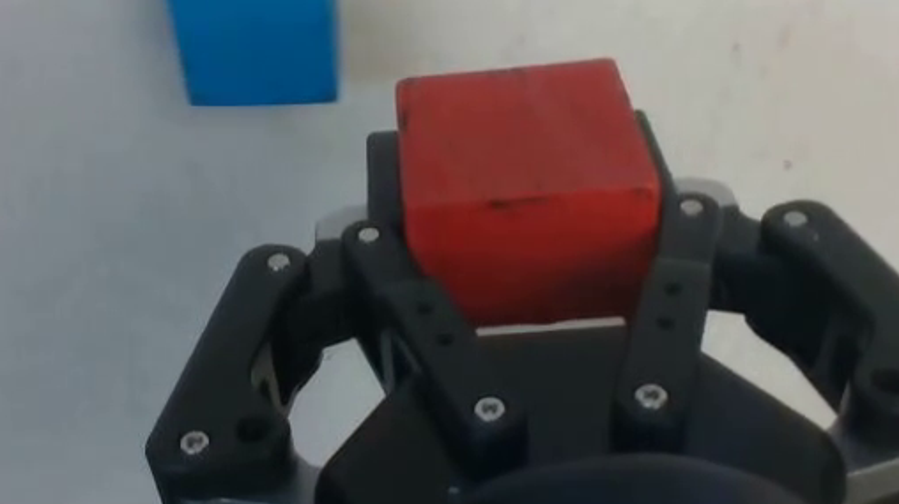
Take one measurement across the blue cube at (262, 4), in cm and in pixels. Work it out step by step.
Actual span ≈ 5.1 cm
Opposite edges: (169, 8), (335, 1)
Span in the image = √((335 - 169)² + (8 - 1)²) = 166 px
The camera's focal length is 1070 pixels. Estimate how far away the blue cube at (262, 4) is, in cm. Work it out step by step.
Depth = focal length × actual span / span in the image = 1070 × 5.1 / 166 = 32.9 cm
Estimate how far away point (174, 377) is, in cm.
50.5
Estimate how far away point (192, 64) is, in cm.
34.6
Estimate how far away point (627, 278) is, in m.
0.192
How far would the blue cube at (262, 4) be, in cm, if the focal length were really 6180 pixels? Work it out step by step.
Depth = focal length × actual span / span in the image = 6180 × 5.1 / 166 = 189.9 cm
